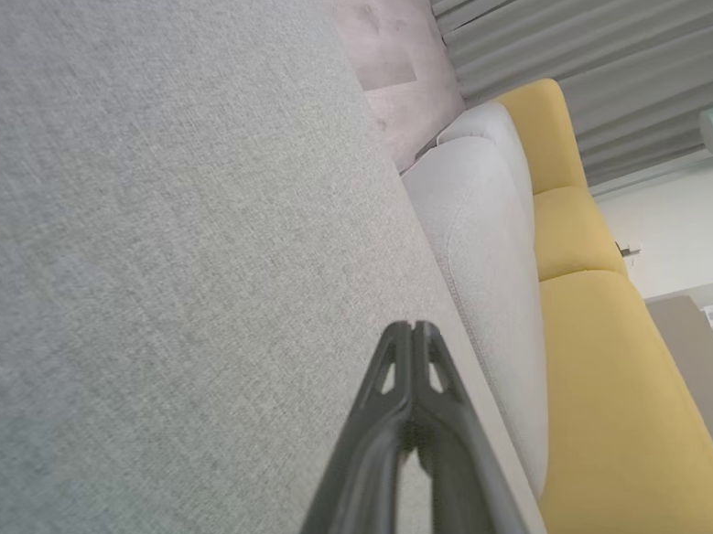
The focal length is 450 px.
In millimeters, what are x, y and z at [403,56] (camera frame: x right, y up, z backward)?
(222, 983, -2139)

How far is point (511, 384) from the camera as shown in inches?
27.37

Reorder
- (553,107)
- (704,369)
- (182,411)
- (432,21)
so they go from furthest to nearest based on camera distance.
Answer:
1. (432,21)
2. (553,107)
3. (704,369)
4. (182,411)

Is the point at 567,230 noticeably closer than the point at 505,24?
Yes

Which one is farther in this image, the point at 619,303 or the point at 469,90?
the point at 469,90

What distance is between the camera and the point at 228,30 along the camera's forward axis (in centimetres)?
24.3

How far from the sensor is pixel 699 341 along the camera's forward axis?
4.551 feet

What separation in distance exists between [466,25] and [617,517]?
338.3 cm

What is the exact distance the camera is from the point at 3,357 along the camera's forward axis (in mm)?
116

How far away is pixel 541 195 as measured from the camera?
2.578 m

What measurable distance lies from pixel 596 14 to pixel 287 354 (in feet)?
12.095

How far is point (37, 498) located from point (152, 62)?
15.8 cm

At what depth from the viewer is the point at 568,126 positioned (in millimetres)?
2571

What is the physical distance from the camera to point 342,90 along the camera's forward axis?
36.1cm

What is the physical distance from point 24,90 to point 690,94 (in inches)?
153.75

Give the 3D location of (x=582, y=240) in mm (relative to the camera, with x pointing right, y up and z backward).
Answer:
(948, 114, -1787)

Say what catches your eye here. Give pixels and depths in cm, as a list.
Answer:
- yellow sofa [621,412]: 91.1 cm

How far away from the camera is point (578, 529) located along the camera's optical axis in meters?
0.727
